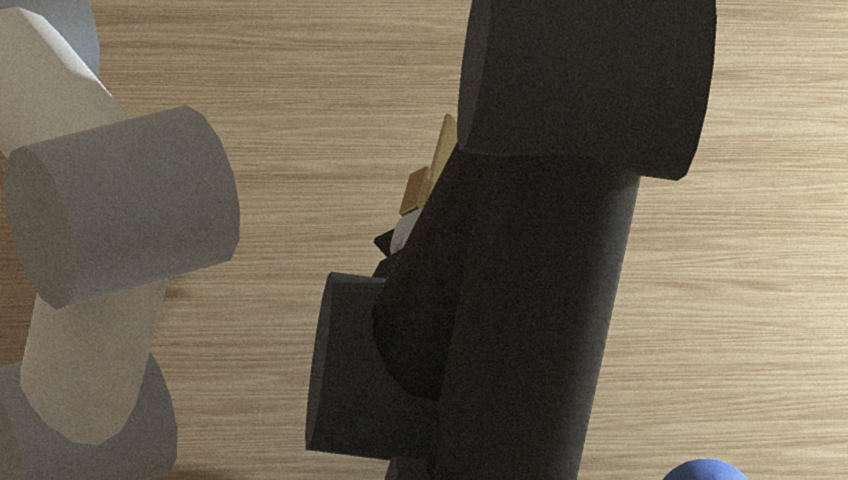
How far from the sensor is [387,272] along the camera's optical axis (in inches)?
75.94

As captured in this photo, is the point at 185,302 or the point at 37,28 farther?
the point at 185,302

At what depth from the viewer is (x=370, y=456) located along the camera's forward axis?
1.890 meters

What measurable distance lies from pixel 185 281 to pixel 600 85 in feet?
1.719

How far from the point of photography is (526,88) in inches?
63.76

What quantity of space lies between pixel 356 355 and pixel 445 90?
1.439 feet

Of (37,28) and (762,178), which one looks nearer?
(37,28)

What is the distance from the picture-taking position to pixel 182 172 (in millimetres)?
1553

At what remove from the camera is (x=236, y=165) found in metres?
2.159

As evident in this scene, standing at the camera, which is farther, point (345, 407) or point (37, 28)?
point (345, 407)

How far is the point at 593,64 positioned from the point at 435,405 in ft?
1.018

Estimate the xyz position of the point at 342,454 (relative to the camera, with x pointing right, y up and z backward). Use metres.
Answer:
(-0.049, -0.128, -1.905)

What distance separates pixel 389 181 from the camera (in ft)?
7.129

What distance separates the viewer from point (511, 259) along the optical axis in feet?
5.521

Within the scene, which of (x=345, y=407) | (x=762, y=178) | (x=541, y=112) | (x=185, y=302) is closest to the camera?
(x=541, y=112)

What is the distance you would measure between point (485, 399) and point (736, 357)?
0.426 metres

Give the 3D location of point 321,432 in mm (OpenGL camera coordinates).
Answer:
(-60, -112, -1865)

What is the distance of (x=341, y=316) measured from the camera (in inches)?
73.07

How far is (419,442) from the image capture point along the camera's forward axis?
6.130ft

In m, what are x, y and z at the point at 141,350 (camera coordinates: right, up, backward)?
(-0.145, -0.057, -1.637)

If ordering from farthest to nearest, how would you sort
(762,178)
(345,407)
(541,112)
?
(762,178) → (345,407) → (541,112)

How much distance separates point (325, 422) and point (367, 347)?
2.00 inches

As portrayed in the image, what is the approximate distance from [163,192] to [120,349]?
113 millimetres
